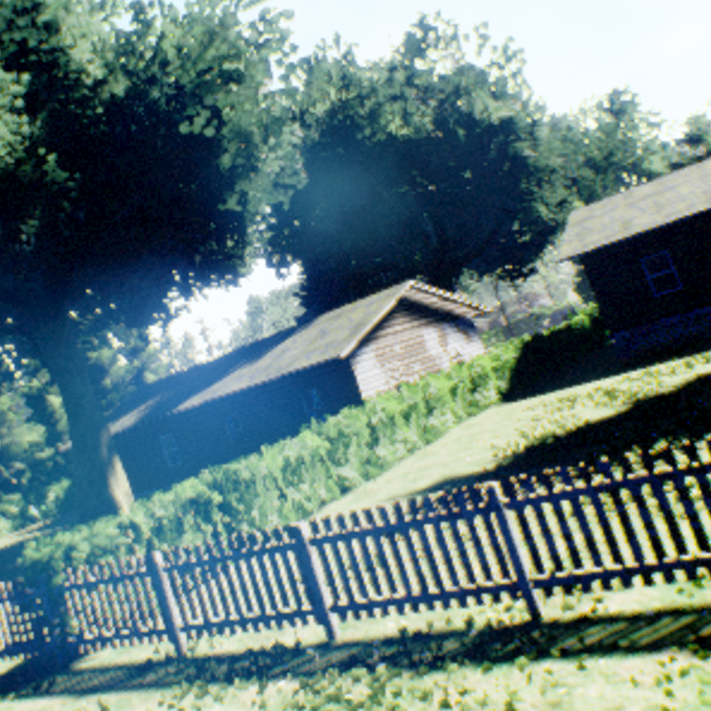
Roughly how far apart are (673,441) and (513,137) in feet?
117

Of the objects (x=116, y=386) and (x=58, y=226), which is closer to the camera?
(x=58, y=226)

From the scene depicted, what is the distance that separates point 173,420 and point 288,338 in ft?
23.3

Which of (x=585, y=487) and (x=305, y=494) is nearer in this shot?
(x=585, y=487)

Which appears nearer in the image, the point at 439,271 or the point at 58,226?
the point at 58,226

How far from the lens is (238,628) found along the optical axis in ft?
36.8

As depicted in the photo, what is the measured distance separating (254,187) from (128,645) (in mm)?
17651

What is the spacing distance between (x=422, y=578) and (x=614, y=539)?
2.14 m

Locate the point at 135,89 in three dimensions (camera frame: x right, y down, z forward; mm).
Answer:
(-7406, -8929, 24090)

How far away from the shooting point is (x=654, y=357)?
2947cm

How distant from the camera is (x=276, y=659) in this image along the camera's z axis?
9492 millimetres

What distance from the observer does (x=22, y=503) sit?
43814 mm

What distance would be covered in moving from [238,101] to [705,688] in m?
21.3

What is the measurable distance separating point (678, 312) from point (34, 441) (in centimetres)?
3759

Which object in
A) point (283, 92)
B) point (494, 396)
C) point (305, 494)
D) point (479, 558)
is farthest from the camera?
point (494, 396)

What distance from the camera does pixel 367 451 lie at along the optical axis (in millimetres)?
20701

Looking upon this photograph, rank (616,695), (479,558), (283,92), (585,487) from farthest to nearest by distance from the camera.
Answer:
(283,92), (479,558), (585,487), (616,695)

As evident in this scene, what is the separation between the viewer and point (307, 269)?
56.3 m

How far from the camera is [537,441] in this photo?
18749mm

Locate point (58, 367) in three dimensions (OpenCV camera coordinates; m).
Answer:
(-12.71, 0.43, 31.53)

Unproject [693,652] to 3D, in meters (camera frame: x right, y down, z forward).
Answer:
(2.64, 2.31, 6.84)

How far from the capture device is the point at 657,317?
31.4m

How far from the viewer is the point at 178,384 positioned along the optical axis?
41.0m
